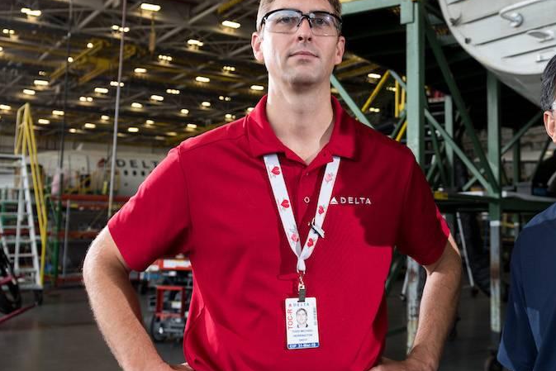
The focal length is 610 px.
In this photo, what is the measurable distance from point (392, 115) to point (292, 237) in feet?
32.1

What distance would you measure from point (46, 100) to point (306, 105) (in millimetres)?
37088

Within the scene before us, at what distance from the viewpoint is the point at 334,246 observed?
1.80m

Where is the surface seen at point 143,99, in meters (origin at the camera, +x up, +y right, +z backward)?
(5.01, -7.67, -36.42)

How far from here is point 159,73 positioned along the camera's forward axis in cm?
2968

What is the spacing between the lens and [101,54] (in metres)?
25.1

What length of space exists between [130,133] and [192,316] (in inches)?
1752

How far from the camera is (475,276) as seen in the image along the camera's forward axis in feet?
27.6

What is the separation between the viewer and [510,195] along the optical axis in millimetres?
7471

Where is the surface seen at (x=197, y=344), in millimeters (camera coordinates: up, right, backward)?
(-460, -228, -1849)

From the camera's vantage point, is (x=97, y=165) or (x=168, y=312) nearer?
(x=168, y=312)

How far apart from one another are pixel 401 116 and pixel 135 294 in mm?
5744

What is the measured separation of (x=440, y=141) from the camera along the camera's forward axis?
26.2ft

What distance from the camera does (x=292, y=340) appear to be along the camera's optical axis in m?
1.72

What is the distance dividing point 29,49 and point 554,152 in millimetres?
23133

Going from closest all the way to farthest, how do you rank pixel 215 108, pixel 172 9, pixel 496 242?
1. pixel 496 242
2. pixel 172 9
3. pixel 215 108

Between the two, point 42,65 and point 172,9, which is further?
point 42,65

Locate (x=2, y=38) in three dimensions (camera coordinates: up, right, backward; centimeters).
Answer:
(575, -1058, -2504)

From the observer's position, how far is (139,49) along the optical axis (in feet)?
80.0

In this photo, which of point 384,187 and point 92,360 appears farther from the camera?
point 92,360

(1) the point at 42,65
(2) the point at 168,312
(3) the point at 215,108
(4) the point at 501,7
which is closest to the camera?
(4) the point at 501,7

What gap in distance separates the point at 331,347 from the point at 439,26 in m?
5.39

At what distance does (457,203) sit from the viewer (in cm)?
598
